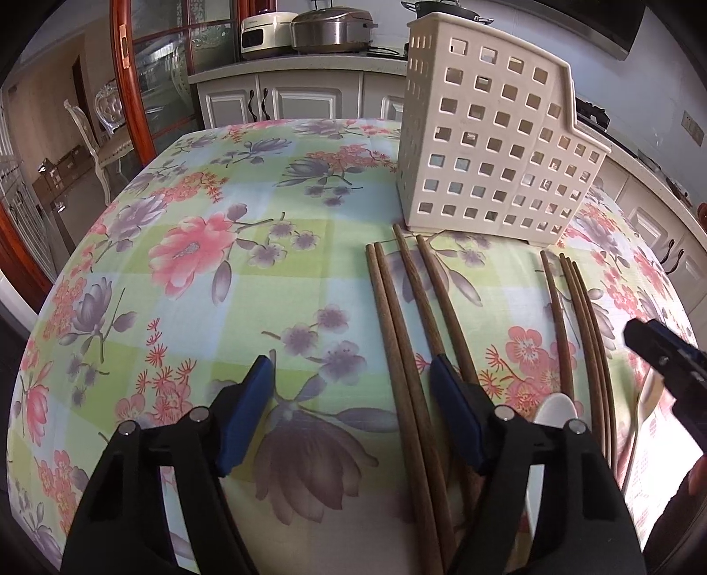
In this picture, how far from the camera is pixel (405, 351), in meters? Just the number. 0.130
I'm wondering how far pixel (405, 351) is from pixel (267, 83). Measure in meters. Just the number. 0.925
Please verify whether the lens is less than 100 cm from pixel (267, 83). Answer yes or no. Yes
